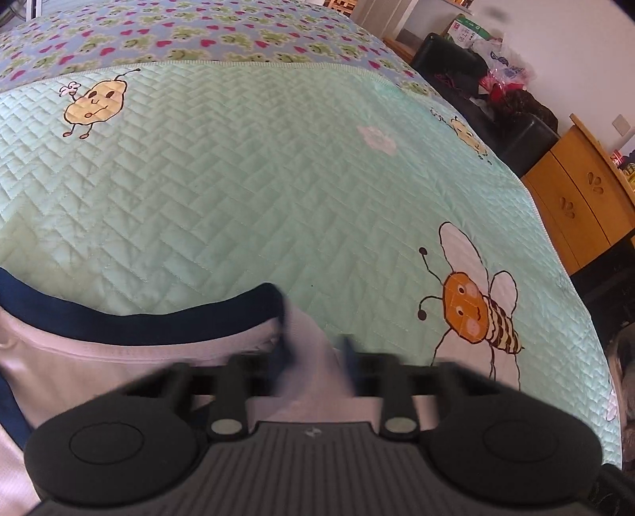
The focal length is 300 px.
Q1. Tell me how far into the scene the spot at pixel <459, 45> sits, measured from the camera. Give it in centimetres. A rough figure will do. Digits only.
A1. 120

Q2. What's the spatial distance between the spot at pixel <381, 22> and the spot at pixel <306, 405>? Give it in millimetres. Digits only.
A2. 2597

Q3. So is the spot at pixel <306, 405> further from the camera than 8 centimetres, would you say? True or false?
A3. True.

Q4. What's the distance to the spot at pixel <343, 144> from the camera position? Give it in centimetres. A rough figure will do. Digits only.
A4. 29

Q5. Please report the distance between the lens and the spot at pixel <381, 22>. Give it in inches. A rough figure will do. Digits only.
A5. 66

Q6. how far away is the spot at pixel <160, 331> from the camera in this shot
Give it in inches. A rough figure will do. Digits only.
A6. 6

